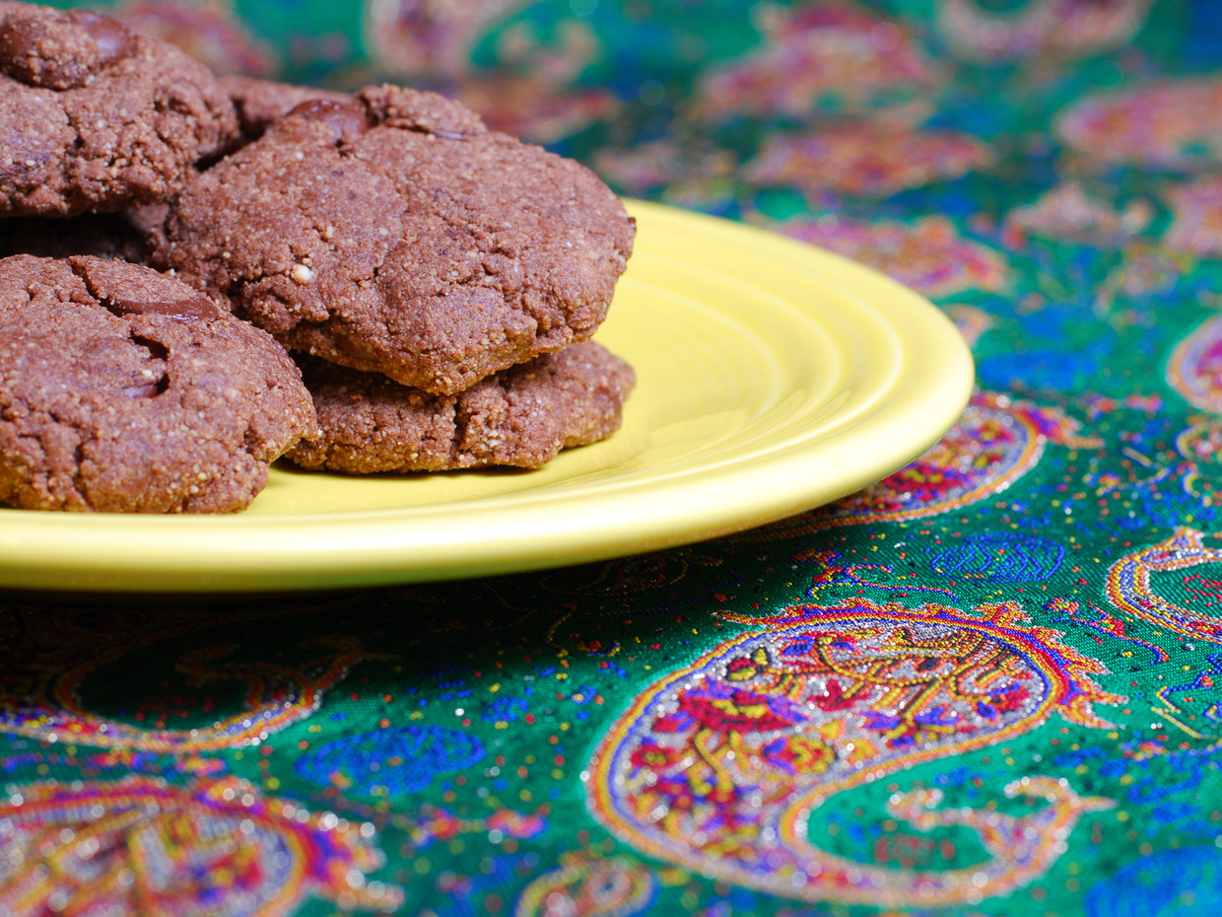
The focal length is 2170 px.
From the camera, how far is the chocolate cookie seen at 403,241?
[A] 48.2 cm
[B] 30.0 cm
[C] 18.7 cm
B

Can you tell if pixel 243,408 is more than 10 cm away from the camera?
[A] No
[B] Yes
B

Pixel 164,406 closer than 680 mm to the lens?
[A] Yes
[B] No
A

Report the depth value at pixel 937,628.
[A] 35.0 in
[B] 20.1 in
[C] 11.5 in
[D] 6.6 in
C

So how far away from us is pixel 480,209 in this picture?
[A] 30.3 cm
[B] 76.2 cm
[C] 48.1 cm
A

